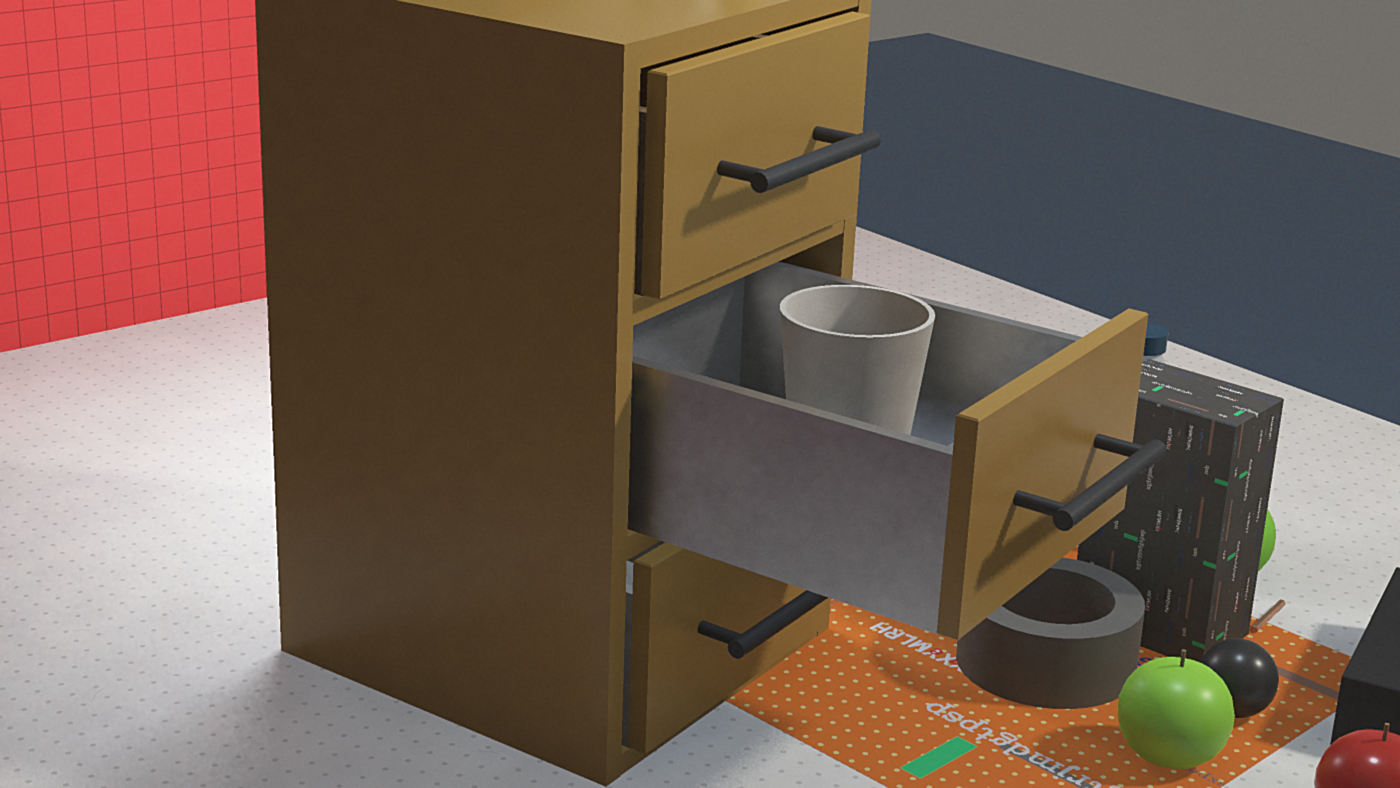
Along the viewing direction, how far away is the ball near x=1244, y=674? Answer in a sentence. Answer: The ball near x=1244, y=674 sits 1.26 metres from the camera.
Looking at this photo, what's the depth of the spot at pixel x=1312, y=674? Answer in a sentence. Answer: The range from the camera to the spot at pixel x=1312, y=674 is 1.34 metres.
From the viewpoint of this shot, is the spot at pixel x=1335, y=749 under 3 metres away? Answer: Yes.
For the log: distance between the box near x=1194, y=509 and the spot at pixel x=1335, y=749? Answer in a sentence. Answer: The real-world distance between the box near x=1194, y=509 and the spot at pixel x=1335, y=749 is approximately 0.20 metres.
Which is farther away in this picture, the box near x=1194, y=509 or the spot at pixel x=631, y=124? Answer in a sentence. Answer: Of the box near x=1194, y=509 and the spot at pixel x=631, y=124, the camera is farther from the box near x=1194, y=509.
What is the depth value of the spot at pixel x=632, y=713? Answer in a sentence. Answer: Looking through the camera, the spot at pixel x=632, y=713 is about 1.19 metres away.
What's the depth to the spot at pixel x=306, y=206? Answer in a sentence. Answer: The spot at pixel x=306, y=206 sits 1.19 metres from the camera.
